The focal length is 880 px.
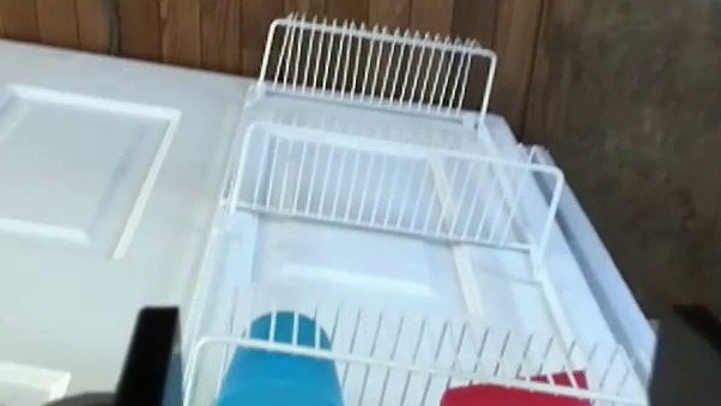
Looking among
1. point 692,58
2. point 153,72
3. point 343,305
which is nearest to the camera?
point 343,305

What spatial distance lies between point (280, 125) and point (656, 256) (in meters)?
0.705

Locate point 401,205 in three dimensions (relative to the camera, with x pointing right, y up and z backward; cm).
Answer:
(4.3, -0.3, -97.0)

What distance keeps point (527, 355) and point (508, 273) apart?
140mm

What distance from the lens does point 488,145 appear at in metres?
1.173

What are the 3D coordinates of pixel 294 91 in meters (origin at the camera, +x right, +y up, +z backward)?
(-0.094, 0.154, -1.218)

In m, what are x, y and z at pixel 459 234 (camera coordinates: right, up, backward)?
(0.100, -0.033, -0.927)

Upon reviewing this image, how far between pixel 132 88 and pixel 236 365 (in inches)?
29.14

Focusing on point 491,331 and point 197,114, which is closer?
point 491,331

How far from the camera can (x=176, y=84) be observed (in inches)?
46.34

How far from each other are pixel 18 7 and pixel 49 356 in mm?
765

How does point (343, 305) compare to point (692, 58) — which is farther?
point (692, 58)

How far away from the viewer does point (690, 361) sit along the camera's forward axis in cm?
15.3

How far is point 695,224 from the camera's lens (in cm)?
144.1

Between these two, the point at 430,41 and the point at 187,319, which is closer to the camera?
the point at 187,319

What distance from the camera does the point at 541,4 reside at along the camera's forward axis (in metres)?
1.259

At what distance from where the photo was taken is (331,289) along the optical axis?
0.780 m

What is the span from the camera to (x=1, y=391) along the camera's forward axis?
22.59 inches

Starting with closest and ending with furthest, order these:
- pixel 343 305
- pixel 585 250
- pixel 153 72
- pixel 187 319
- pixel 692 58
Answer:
pixel 187 319 → pixel 343 305 → pixel 585 250 → pixel 153 72 → pixel 692 58

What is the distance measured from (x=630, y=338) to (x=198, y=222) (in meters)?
0.423

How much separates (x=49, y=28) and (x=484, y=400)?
0.952 meters

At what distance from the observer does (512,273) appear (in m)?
0.868

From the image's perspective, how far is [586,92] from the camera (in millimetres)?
1328
